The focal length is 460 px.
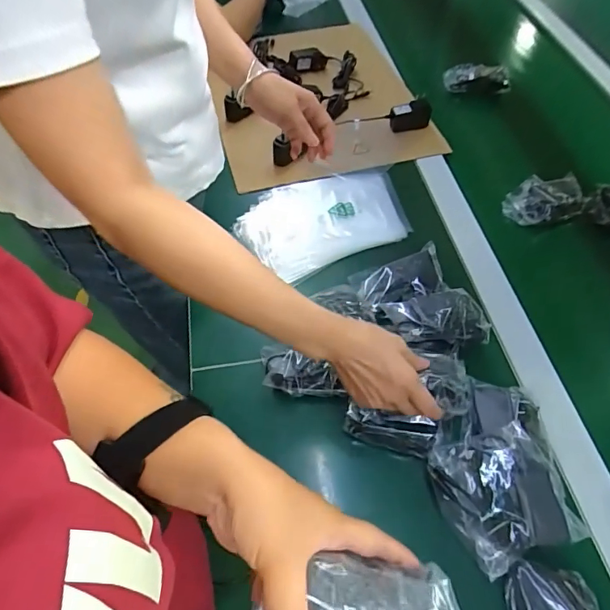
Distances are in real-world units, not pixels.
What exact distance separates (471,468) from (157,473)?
13.65 inches

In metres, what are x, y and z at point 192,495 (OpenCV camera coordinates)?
(-0.069, 0.116, 0.279)

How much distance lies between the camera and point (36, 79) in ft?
0.929

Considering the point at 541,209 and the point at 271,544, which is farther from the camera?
the point at 541,209

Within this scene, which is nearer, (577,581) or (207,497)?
(207,497)

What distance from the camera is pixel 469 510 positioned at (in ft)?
1.505

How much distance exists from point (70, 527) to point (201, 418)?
12.5cm

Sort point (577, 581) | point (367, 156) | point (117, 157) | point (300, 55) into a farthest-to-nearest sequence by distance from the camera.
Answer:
point (300, 55) > point (367, 156) > point (577, 581) > point (117, 157)

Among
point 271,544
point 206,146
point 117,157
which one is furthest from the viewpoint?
point 206,146

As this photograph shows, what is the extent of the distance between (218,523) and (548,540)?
13.41 inches

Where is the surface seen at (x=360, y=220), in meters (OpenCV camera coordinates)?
(0.087, -0.133, 0.717)

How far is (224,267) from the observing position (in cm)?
37.0

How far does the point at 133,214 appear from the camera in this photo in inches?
13.60

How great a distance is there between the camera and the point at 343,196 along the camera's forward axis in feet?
2.427

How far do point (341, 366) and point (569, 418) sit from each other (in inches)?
13.54

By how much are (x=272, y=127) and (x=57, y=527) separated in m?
0.746

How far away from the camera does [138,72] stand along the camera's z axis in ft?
1.420

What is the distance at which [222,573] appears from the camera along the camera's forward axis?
44.4 centimetres

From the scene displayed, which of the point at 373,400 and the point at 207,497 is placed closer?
the point at 207,497

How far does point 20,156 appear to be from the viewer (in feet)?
1.535

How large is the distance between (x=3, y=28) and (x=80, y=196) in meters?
0.111

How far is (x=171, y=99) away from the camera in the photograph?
0.463 m

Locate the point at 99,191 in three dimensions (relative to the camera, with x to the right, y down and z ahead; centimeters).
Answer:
(-15.1, -8.4, 33.5)
